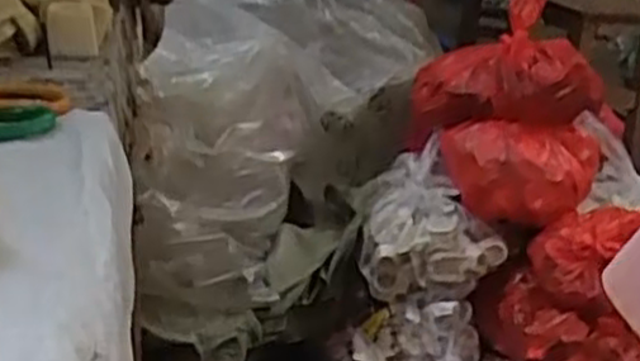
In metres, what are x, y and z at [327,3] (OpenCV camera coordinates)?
(0.014, -0.313, 1.630)

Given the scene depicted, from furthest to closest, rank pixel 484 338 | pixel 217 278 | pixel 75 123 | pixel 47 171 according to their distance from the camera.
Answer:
pixel 484 338
pixel 217 278
pixel 75 123
pixel 47 171

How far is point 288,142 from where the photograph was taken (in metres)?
1.316

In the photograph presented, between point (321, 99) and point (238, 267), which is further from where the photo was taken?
point (321, 99)

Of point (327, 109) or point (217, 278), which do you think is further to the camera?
point (327, 109)

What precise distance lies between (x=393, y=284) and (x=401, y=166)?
22.1 centimetres

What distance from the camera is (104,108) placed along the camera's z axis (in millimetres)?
689

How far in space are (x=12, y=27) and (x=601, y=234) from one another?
2.642ft

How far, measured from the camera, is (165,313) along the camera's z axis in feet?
3.801

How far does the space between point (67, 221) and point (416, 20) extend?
119.0 centimetres

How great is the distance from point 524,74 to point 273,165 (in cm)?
39.8

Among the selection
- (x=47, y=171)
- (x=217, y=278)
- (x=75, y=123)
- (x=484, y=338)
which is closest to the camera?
(x=47, y=171)

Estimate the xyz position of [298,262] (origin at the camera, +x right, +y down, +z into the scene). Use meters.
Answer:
(-0.030, 0.115, 1.288)

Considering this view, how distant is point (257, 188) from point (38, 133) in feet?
2.101

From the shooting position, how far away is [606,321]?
118.6 cm

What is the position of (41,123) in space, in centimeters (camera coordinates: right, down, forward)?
(-19.1, -3.9, 64.1)

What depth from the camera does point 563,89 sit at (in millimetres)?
1343

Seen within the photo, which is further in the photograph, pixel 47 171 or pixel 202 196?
pixel 202 196

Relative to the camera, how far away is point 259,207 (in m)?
1.269

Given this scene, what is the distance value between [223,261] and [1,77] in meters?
0.557

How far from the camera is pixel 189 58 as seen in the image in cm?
123.0

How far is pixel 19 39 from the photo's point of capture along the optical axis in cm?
77.2

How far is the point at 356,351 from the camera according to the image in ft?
4.102
